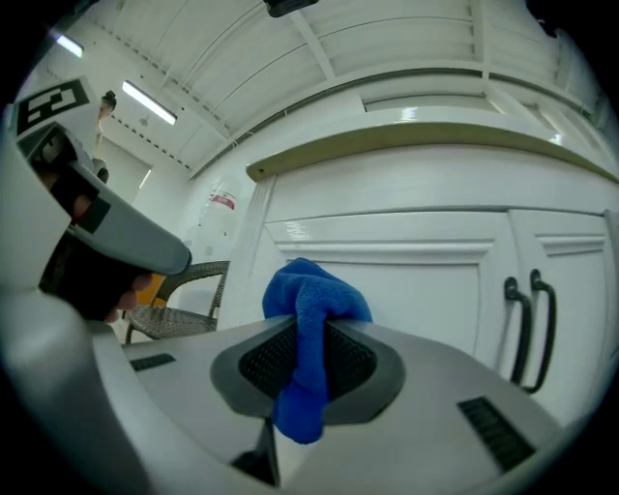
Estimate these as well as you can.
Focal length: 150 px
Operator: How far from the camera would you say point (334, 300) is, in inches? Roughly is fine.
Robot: approx. 4 inches
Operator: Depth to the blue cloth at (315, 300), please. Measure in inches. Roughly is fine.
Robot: approx. 4 inches
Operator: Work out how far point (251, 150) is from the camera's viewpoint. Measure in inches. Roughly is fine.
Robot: approx. 65 inches
